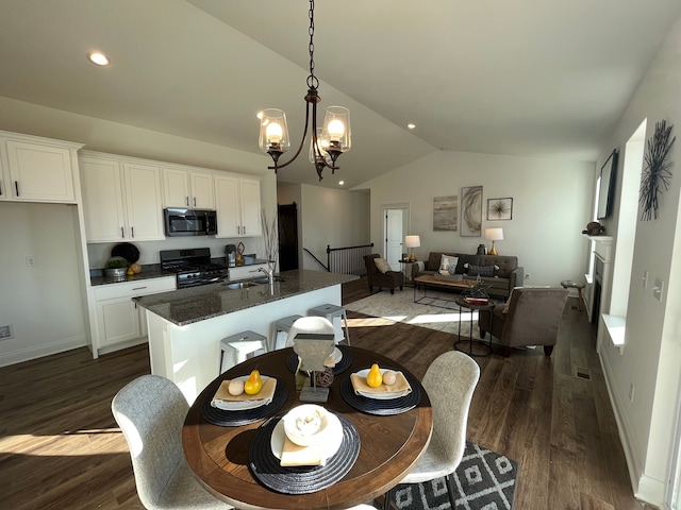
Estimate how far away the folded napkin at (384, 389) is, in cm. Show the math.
Edges: (353, 387), (409, 383)
Actual size ≈ 25.9 cm
Apparent size = √((409 − 353)² + (387 − 383)²) = 56 px
Focal length ≈ 300 px
Depth = focal length × actual size / apparent size = 300 × 25.9 / 56 = 138.8 cm
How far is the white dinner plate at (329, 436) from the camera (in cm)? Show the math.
Edges: (270, 437), (343, 435)
Actual size ≈ 25.5 cm
Apparent size = √((343 − 270)² + (437 − 435)²) = 73 px
Depth = focal length × actual size / apparent size = 300 × 25.5 / 73 = 104.8 cm
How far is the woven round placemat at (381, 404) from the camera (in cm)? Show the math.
Edges: (341, 396), (422, 393)
Actual size ≈ 35.3 cm
Apparent size = √((422 − 341)² + (396 − 393)²) = 81 px
Depth = focal length × actual size / apparent size = 300 × 35.3 / 81 = 130.7 cm
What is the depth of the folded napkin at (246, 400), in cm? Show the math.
Edges: (213, 395), (275, 390)
Actual size ≈ 27.1 cm
Apparent size = √((275 − 213)² + (395 − 390)²) = 62 px
Depth = focal length × actual size / apparent size = 300 × 27.1 / 62 = 131.1 cm
